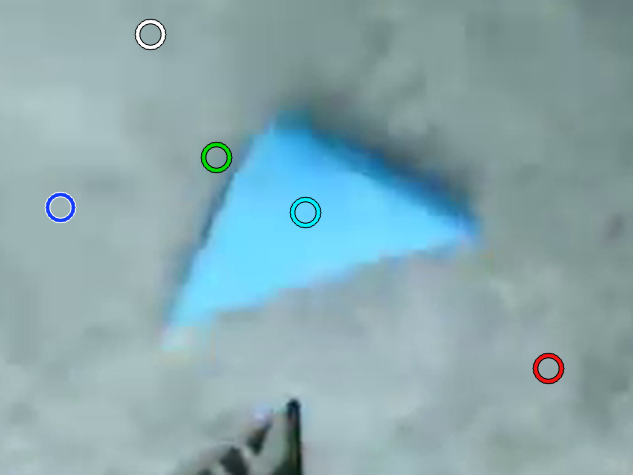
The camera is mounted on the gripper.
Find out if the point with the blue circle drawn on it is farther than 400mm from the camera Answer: Nope.
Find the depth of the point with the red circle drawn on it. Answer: 173mm.
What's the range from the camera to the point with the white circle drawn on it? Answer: 161mm.
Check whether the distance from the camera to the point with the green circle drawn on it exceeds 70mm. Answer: Yep.
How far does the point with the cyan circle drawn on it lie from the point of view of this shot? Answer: 161mm.
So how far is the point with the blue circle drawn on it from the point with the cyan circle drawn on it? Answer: 38mm.
